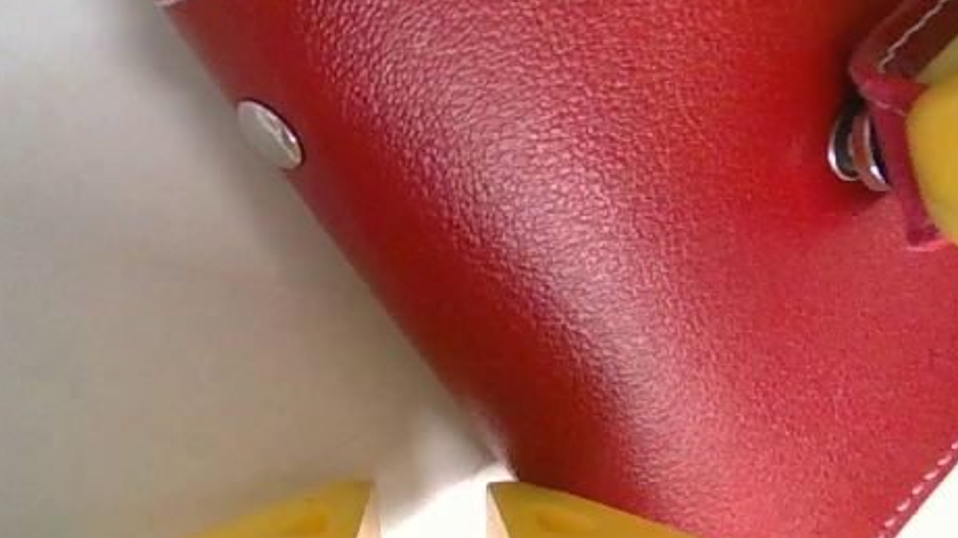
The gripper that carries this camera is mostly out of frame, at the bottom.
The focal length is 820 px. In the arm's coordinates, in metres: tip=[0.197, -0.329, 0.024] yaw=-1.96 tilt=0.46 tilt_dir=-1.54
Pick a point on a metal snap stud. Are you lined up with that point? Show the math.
Metal snap stud: pixel (269, 133)
Spot straight below the gripper: (408, 483)
Gap right in the image ≈ -0.018 m
Gap up in the image ≈ 0.047 m
Image right, in the arm's axes = (cos(yaw), sin(yaw)) = (cos(-1.96), sin(-1.96)) = (-0.379, -0.925)
Image up, in the arm's axes = (-sin(yaw), cos(yaw)) = (0.925, -0.379)
Move = gap right * image right + gap up * image up = -0.018 * (-0.379, -0.925) + 0.047 * (0.925, -0.379) = (0.050, -0.001) m
Target = tip + move = (0.197, -0.329) + (0.050, -0.001) = (0.247, -0.330) m
Distance to move = sqrt(0.050^2 + (-0.001)^2) = 0.050 m
Lined up (within 0.02 m)? 0.050 >= 0.02, so no
